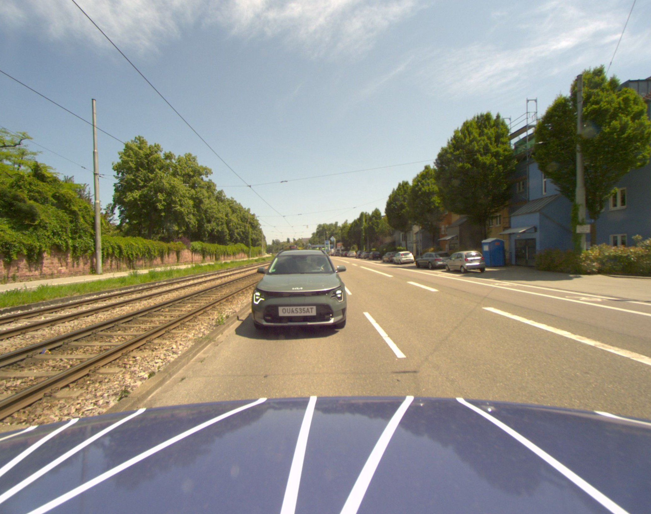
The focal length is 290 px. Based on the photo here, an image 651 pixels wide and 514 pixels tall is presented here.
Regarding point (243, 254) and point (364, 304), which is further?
point (243, 254)

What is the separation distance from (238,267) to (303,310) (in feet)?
86.3

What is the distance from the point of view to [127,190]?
3308cm

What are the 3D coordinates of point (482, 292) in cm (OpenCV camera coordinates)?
(566, 131, 1067)

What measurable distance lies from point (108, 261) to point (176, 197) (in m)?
14.5

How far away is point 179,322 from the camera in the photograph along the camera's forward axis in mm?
7267

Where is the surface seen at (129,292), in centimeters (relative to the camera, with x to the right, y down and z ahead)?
(-877, 158, 1237)

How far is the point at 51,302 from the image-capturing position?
8832mm

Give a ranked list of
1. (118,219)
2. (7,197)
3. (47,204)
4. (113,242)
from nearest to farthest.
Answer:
(7,197) < (47,204) < (113,242) < (118,219)

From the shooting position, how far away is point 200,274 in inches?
804

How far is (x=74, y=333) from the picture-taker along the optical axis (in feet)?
20.6

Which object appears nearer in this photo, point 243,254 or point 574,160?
point 574,160

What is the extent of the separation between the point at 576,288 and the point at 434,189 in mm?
25180

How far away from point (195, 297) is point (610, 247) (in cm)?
2096

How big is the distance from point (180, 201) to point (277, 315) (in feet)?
112

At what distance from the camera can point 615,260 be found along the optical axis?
1566 cm

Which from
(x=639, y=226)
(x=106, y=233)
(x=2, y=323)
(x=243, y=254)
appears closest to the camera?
(x=2, y=323)

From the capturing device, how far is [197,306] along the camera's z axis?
9.42 metres

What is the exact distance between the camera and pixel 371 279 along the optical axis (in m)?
15.9

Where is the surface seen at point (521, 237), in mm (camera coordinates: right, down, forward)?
(14653, -1486, 22043)

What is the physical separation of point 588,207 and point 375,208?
5166 cm

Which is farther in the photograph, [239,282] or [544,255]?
[544,255]

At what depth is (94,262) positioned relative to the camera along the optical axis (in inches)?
733
